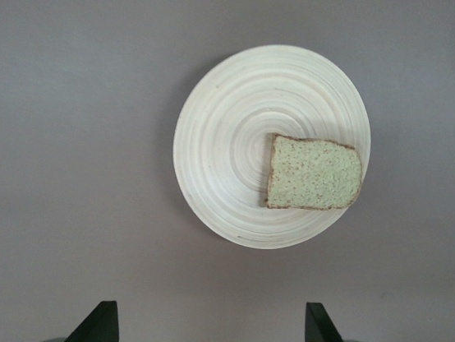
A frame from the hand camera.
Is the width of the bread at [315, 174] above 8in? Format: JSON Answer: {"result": false}
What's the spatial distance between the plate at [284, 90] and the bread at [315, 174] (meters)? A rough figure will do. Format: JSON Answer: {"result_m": 0.14}
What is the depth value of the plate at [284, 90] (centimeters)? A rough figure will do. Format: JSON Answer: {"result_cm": 47}
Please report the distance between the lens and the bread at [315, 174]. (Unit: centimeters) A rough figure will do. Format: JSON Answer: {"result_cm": 50}
